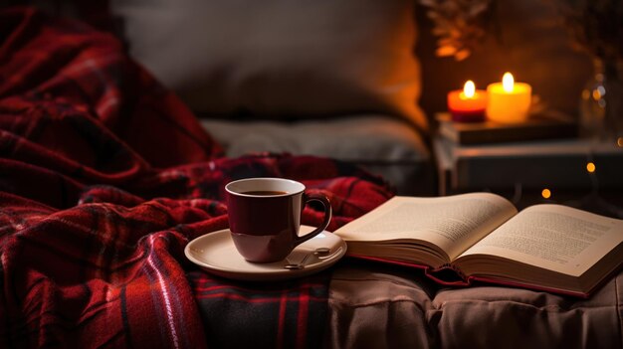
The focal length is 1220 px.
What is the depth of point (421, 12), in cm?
222.0
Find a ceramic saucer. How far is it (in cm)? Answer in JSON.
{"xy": [242, 269], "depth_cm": 115.3}
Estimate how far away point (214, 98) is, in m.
2.064
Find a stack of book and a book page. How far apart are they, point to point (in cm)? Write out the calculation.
Stack of book: at (508, 129), depth ≈ 189.8 cm
Book page: at (433, 221), depth ≈ 125.0 cm
Offset in the image plane ≈ 21.6 cm
Depth offset = 189.8 - 125.0 = 64.8 cm
Distance = √(offset in the image plane² + depth offset²) = √(21.6² + 64.8²) = 68.3 cm
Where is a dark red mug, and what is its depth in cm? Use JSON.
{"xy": [269, 217], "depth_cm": 117.5}
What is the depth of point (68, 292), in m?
1.157
